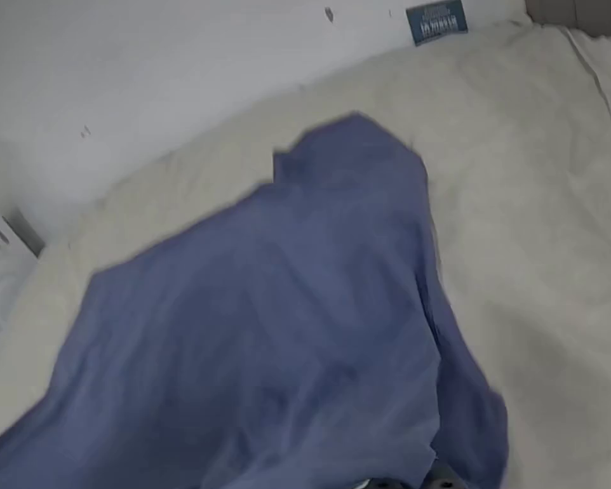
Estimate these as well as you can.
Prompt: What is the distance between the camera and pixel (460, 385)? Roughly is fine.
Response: Approximately 21 cm

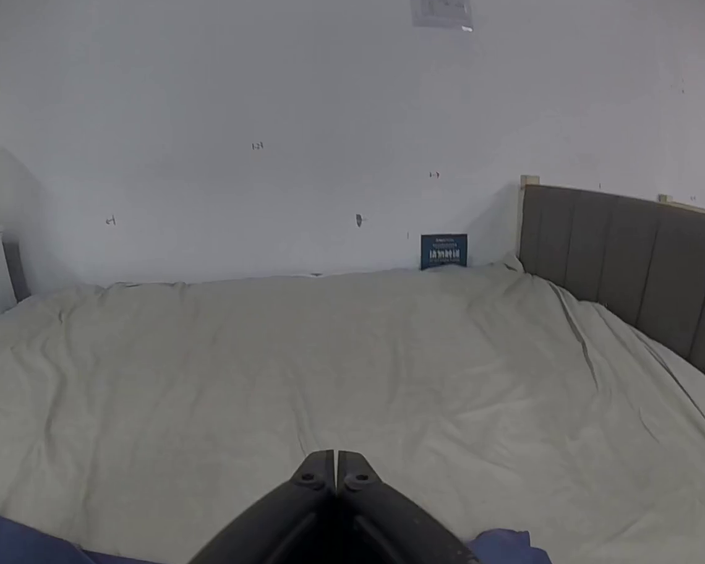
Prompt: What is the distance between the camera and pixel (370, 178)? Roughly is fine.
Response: Approximately 119 cm

